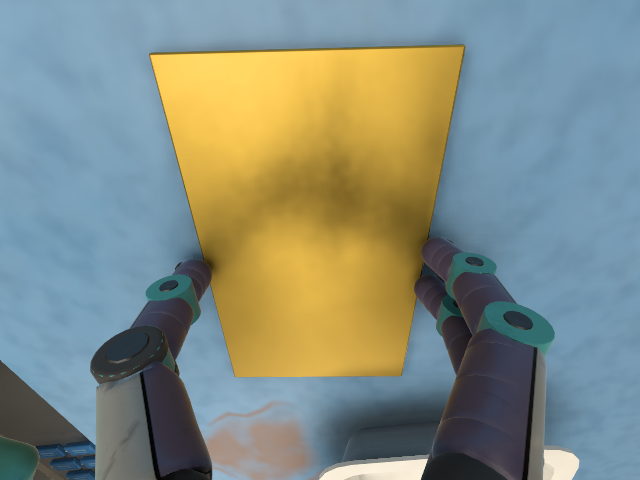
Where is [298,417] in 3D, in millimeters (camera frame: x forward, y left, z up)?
(181, 15, -122)

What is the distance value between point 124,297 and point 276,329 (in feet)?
0.257

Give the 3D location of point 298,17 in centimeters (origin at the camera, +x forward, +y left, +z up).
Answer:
(8.0, 0.7, 6.8)

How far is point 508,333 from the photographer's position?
62 millimetres

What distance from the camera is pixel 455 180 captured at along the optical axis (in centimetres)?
10.3

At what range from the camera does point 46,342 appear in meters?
0.148

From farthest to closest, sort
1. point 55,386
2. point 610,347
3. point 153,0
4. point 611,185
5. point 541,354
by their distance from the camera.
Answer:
point 55,386, point 610,347, point 611,185, point 153,0, point 541,354

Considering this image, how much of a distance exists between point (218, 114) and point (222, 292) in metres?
0.079

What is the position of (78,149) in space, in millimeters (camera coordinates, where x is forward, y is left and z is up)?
(99, 91, 34)

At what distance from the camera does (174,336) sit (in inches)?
3.20

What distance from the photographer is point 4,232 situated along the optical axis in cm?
11.6

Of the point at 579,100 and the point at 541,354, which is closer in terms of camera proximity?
the point at 541,354

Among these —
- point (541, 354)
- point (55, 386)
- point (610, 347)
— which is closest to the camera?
point (541, 354)

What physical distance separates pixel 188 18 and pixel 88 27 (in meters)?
0.032

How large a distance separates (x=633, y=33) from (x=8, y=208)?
23.7 centimetres

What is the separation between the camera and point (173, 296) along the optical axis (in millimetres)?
92

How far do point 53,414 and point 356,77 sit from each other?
209.6cm

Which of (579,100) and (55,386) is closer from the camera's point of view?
(579,100)

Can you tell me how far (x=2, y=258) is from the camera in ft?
0.401

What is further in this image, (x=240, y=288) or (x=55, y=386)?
(x=55, y=386)

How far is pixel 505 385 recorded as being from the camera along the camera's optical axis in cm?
5.0

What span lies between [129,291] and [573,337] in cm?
23.5

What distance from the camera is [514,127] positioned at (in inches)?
3.71
